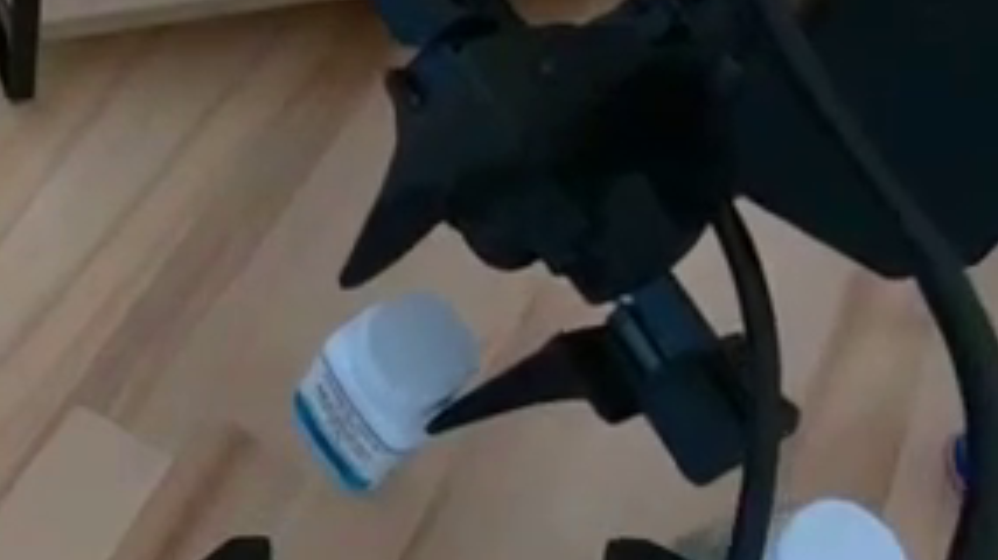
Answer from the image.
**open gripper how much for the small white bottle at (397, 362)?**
The small white bottle at (397, 362): about 4.4 centimeters.

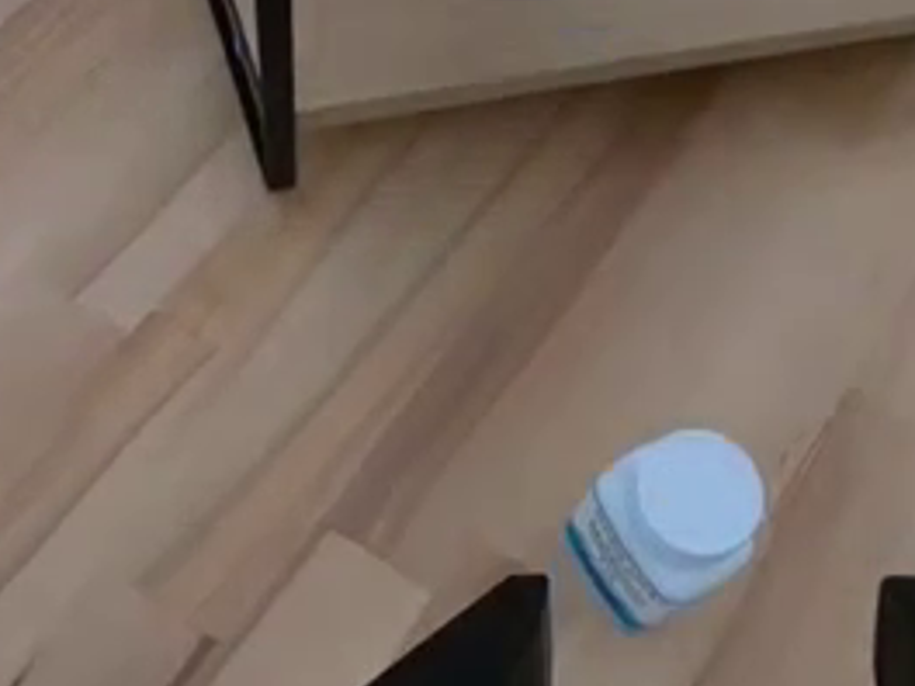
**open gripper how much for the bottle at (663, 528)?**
The bottle at (663, 528): about 4.8 centimeters.

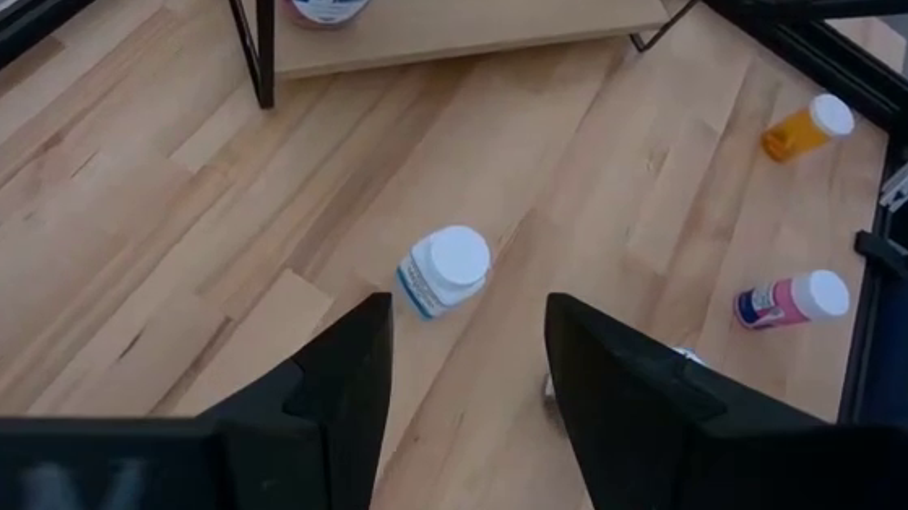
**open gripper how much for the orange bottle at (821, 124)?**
The orange bottle at (821, 124): about 4.1 centimeters.

